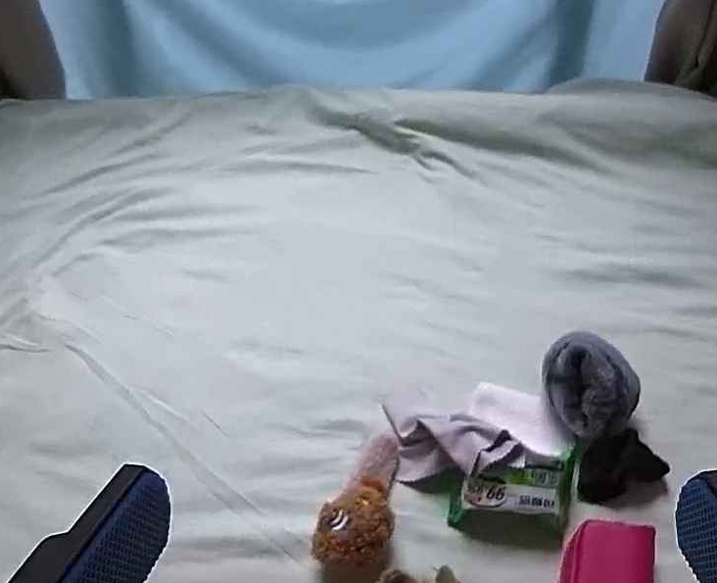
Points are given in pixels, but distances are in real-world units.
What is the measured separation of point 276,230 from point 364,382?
0.256 m

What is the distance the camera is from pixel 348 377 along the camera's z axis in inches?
24.04

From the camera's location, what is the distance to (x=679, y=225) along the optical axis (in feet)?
2.366

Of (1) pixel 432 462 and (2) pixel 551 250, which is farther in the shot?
(2) pixel 551 250

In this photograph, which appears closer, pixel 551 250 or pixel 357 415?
pixel 357 415

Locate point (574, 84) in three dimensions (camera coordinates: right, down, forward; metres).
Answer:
(0.367, -0.363, 0.955)

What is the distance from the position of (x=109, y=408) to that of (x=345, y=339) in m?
0.269

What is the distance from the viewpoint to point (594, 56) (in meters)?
1.055

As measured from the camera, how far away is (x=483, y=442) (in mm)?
491

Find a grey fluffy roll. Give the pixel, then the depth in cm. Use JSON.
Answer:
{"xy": [589, 381], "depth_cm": 51.2}

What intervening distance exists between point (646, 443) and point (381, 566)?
0.928 feet

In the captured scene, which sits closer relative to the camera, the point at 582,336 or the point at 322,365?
the point at 582,336

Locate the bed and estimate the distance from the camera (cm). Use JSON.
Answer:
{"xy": [130, 288], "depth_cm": 71.6}

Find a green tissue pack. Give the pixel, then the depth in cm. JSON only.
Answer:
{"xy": [512, 498], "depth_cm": 47.1}

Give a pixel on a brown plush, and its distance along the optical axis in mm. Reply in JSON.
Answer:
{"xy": [353, 530], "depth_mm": 455}

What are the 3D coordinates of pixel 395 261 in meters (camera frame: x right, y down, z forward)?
(0.043, -0.036, 0.716)

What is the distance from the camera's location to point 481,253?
71.4 cm

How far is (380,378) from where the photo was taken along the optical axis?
60.6cm

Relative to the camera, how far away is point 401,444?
551 millimetres

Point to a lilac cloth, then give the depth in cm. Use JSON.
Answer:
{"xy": [438, 434], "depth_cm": 51.3}

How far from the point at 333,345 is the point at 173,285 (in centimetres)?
22.2

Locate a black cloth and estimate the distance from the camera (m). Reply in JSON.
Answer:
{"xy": [618, 466], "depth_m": 0.497}

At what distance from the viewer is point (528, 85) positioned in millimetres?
1121
